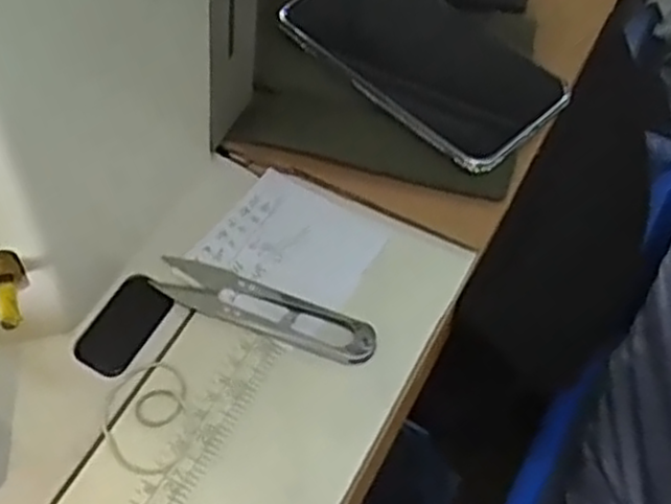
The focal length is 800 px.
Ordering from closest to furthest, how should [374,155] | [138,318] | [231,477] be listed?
[231,477] → [138,318] → [374,155]

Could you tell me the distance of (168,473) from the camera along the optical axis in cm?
35.3

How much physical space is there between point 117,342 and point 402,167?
6.85 inches

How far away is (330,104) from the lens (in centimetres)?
45.5

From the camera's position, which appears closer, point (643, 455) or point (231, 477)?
point (231, 477)

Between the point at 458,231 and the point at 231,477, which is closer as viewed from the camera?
the point at 231,477

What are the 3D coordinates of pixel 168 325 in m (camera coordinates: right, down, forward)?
(-0.083, 0.036, 0.393)

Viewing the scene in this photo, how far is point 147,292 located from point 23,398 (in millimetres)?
78

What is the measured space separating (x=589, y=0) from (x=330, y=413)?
0.310 m

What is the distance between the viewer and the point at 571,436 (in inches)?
28.67

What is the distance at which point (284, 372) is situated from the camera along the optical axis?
0.379 m

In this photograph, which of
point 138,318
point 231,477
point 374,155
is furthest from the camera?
point 374,155

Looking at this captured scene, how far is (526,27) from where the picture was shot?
0.478 m

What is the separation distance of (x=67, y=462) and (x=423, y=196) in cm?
22.0

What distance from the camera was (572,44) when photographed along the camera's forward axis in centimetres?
50.1

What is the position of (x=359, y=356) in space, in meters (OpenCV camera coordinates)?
(0.011, 0.049, 0.378)

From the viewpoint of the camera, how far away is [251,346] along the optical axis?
38.6 cm

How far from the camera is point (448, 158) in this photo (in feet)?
1.390

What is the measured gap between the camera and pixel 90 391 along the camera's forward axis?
0.372 metres

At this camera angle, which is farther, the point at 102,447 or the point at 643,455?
the point at 643,455

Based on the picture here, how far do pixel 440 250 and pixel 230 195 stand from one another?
0.118 metres

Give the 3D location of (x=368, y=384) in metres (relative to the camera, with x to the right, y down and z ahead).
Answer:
(0.015, 0.062, 0.373)

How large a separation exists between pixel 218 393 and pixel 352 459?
70 mm
